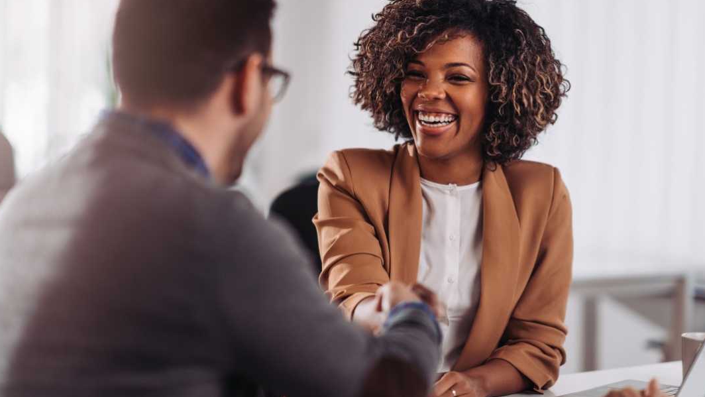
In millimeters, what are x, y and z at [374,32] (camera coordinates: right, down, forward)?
(49, -379, 1737)

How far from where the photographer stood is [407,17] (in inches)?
64.8

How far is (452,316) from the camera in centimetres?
159

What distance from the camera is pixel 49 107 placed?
3.86 m

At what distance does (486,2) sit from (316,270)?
731mm

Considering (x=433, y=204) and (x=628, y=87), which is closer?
(x=433, y=204)

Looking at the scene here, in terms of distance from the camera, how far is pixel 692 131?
3.34m

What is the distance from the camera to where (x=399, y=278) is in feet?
5.19

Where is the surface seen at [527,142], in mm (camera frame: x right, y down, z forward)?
(398, -126, 1730)

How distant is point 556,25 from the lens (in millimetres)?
3689

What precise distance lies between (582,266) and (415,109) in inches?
84.6

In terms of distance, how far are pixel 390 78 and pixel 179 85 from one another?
0.89 metres

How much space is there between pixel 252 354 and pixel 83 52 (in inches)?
141

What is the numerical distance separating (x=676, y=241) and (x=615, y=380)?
2194 millimetres

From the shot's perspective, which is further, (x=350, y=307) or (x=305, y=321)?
(x=350, y=307)

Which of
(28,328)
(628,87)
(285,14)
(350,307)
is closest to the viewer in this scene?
(28,328)

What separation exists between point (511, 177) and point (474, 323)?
1.19 feet

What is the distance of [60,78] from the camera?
154 inches

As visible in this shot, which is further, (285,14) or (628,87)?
(285,14)

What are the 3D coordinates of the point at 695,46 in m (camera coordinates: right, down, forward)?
(1.50, -0.67, 3.34)

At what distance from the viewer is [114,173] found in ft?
2.44

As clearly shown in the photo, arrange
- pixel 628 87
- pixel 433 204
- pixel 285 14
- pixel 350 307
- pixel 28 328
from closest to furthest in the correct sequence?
pixel 28 328
pixel 350 307
pixel 433 204
pixel 628 87
pixel 285 14

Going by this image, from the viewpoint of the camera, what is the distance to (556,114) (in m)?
1.78
